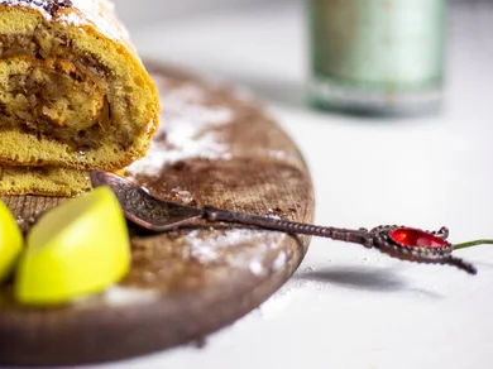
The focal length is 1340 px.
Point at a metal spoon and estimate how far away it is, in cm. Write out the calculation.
Position in the image: (371, 239)
Opposite edges: (94, 186), (473, 266)
Span in pixels = √((473 - 94)² + (266 - 186)²) = 387 px
Actual span ≈ 14.5 cm
Distance = focal length × actual span / span in pixels = 1340 × 14.5 / 387 = 50.2 cm
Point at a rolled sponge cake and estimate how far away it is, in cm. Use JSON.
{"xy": [30, 73], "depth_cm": 54.8}
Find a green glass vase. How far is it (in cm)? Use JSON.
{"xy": [382, 30], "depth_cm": 66.3}
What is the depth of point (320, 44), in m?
0.689
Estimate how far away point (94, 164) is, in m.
0.559
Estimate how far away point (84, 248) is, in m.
0.452
